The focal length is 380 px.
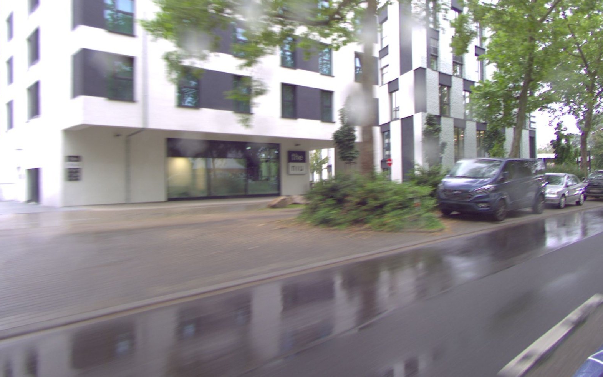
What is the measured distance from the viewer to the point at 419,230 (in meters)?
9.61

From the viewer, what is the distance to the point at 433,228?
382 inches

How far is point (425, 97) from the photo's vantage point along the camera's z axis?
3192 cm

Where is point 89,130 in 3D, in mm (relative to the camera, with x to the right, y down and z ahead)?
(-10885, -2863, 19260)

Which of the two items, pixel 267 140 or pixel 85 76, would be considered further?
pixel 267 140

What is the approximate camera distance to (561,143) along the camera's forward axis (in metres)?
40.6

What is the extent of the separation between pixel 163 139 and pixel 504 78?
1899cm

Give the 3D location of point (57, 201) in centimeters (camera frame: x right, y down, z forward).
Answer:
(-1228, 63, 1904)

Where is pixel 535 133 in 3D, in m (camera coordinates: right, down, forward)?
(27.71, -6.34, 45.42)

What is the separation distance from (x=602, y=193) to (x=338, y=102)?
15.4 meters

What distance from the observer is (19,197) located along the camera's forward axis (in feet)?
84.3

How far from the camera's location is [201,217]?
42.7ft

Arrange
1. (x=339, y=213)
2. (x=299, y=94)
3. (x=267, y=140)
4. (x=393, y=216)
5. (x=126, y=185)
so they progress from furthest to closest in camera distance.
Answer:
(x=267, y=140) → (x=299, y=94) → (x=126, y=185) → (x=339, y=213) → (x=393, y=216)

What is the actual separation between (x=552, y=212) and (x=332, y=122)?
47.4ft

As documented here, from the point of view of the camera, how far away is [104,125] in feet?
57.4

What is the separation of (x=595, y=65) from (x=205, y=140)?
2378 cm

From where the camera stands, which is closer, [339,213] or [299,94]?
[339,213]

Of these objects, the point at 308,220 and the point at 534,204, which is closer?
the point at 308,220

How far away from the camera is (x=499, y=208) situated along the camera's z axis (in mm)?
11875

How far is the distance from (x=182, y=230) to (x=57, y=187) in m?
13.2

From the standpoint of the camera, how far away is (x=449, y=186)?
12.4m

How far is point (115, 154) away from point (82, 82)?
4566 mm

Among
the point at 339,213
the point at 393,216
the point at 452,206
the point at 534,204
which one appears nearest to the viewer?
the point at 393,216
